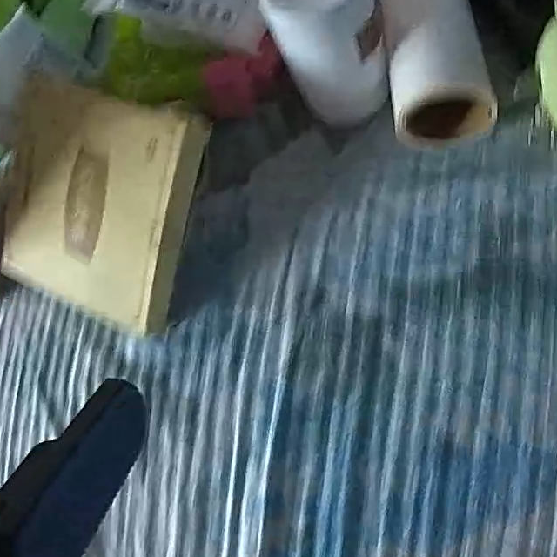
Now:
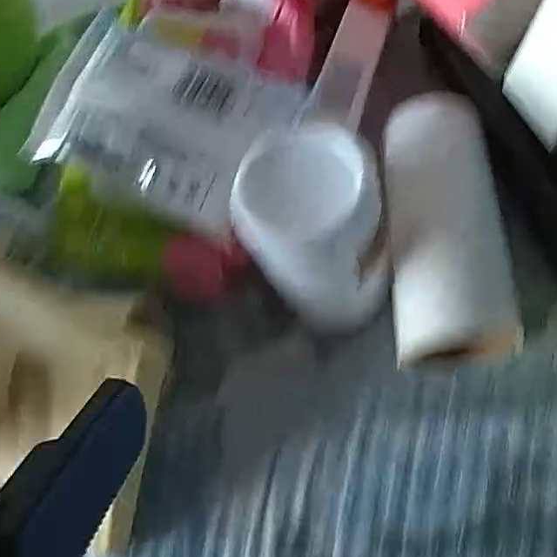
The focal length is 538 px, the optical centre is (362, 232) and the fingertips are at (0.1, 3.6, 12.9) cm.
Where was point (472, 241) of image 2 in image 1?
[449, 31]
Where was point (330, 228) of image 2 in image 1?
[332, 3]
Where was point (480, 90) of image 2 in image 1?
out of view
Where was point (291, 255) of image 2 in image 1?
[303, 31]
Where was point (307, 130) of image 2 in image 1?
out of view
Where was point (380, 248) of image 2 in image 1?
[377, 39]
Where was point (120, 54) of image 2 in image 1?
out of view
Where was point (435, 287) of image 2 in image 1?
[420, 59]
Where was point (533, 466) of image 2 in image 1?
[518, 224]
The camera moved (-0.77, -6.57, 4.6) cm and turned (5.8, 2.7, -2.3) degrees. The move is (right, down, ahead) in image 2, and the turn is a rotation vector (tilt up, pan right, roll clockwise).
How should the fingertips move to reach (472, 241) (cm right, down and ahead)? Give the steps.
Match in image 1: (449, 31)
Lens distortion: too large to triangulate
Estimated depth ≈ 18.2 cm
Right of the camera = (x - centre x) · depth / focal length = (472 - 362) · 18.2 / 538 = 3.7 cm
Down from the camera = (y - centre y) · depth / focal length = (241 - 232) · 18.2 / 538 = 0.3 cm
Offset = (right, down, depth) - fingertips = (3.7, 0.3, 18.2) - (0.1, 3.6, 12.9) = (3.6, -3.3, 5.3) cm
Between the fingers? no
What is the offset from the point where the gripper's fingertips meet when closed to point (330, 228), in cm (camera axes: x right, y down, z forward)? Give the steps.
Match in image 1: (332, 3)
Lens distortion: too large to triangulate
Estimated depth ≈ 15.3 cm
Right of the camera = (x - centre x) · depth / focal length = (330 - 362) · 15.3 / 538 = -0.9 cm
Down from the camera = (y - centre y) · depth / focal length = (228 - 232) · 15.3 / 538 = -0.1 cm
Offset = (right, down, depth) - fingertips = (-0.9, -0.1, 15.3) - (0.1, 3.6, 12.9) = (-1.0, -3.7, 2.4) cm
Between the fingers? no
